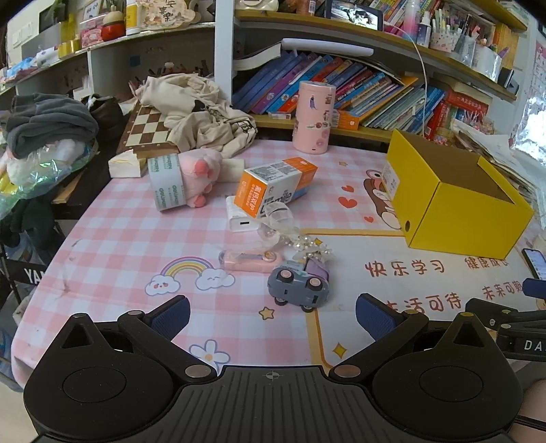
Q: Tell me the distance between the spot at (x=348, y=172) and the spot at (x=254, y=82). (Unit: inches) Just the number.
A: 14.0
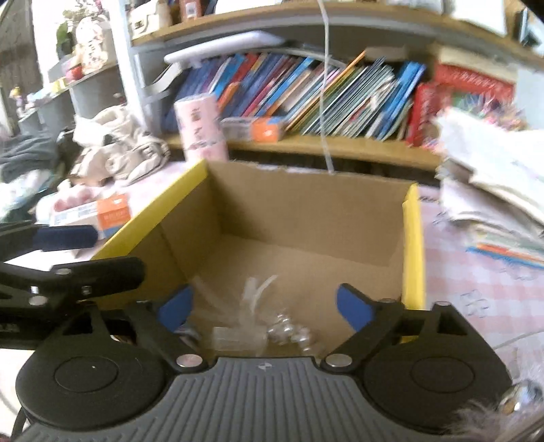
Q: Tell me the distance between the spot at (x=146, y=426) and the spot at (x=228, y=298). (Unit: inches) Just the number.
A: 9.9
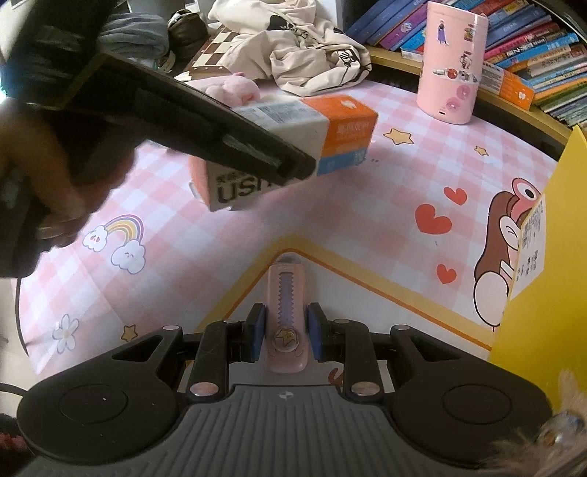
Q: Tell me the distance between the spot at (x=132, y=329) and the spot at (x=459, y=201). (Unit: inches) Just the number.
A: 11.7
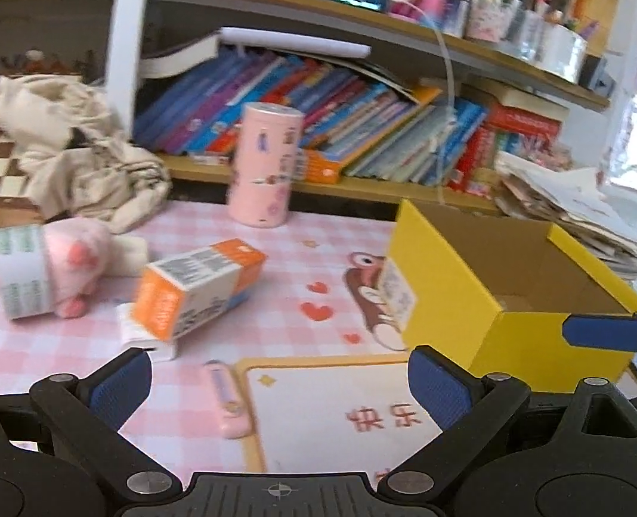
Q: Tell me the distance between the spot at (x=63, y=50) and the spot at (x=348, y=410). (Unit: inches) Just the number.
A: 33.3
